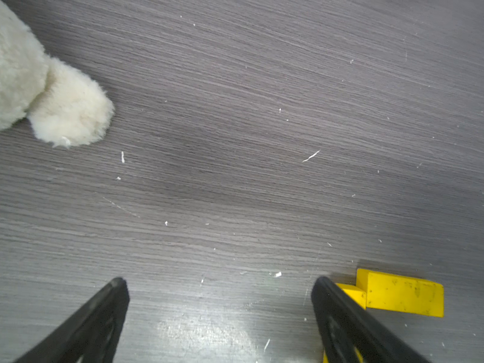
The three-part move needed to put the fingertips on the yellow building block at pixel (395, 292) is 6.9 inches right, 3.8 inches down and 2.5 inches forward.
